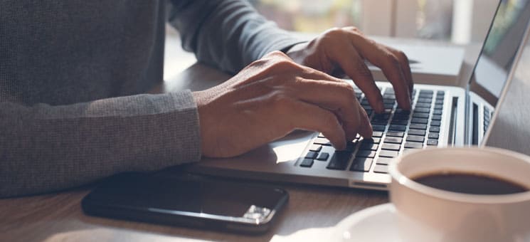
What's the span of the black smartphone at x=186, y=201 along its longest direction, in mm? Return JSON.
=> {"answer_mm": 141}
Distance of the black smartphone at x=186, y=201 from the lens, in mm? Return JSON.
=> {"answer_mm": 716}
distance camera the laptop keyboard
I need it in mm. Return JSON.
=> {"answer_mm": 836}
